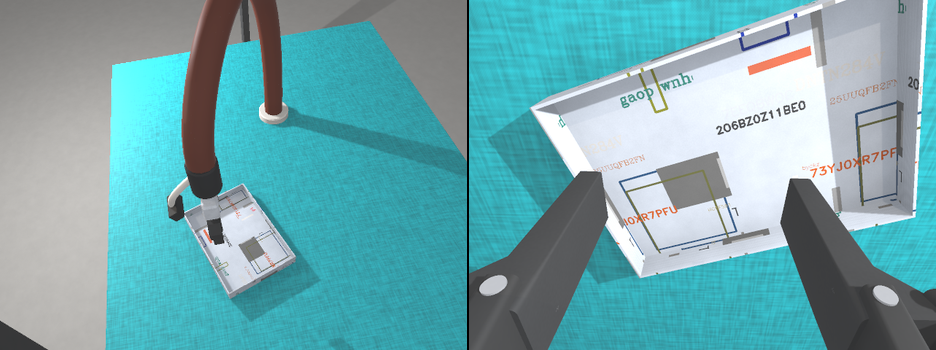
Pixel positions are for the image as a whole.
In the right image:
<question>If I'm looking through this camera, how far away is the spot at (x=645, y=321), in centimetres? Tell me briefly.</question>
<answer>It's 35.8 centimeters away.</answer>
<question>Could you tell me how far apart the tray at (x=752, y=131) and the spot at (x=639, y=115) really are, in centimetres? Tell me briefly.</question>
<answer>My estimate is 8.7 centimeters.</answer>
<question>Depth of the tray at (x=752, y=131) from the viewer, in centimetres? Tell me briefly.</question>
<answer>22.5 centimeters.</answer>
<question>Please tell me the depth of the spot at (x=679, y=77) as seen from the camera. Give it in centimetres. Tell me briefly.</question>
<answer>Roughly 20.5 centimeters from the viewpoint.</answer>
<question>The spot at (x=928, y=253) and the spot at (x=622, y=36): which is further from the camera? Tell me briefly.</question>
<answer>That's the spot at (x=928, y=253).</answer>
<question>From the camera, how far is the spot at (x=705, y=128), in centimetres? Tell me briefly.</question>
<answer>Close to 22.4 centimeters.</answer>
